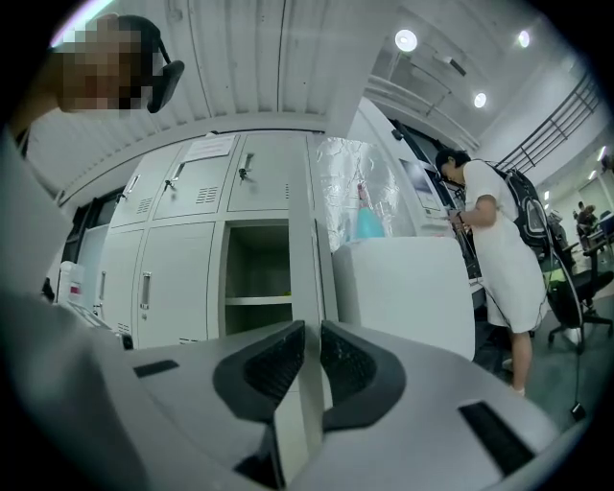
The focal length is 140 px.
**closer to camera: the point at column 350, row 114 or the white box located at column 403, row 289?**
white box located at column 403, row 289

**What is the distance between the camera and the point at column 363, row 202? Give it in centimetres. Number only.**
46.8

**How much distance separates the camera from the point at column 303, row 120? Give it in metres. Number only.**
1.202

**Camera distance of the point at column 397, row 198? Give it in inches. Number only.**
23.1

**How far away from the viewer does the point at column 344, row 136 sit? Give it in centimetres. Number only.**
132.3

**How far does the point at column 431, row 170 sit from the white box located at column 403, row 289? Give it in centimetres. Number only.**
318.7

